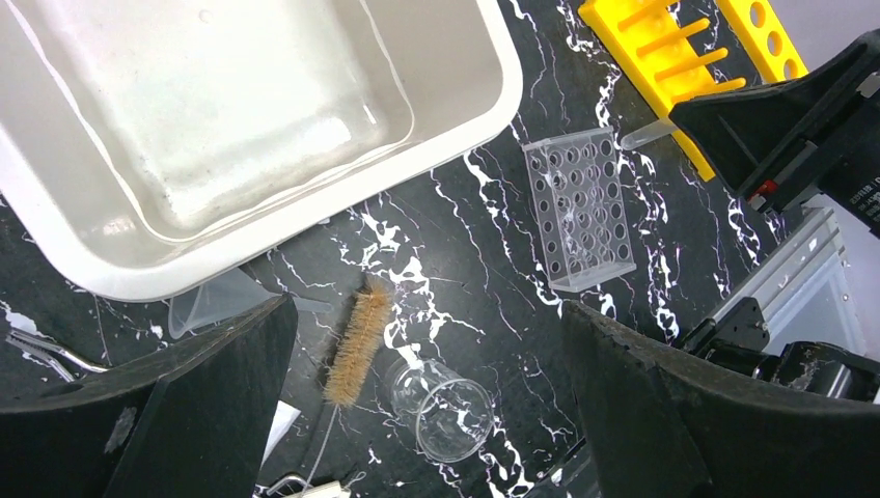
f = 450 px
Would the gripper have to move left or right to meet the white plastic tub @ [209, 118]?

left

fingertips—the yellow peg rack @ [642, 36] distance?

41.7 centimetres

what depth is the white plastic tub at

29.5 centimetres

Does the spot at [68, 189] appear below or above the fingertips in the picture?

above

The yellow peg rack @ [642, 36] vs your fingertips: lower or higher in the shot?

higher

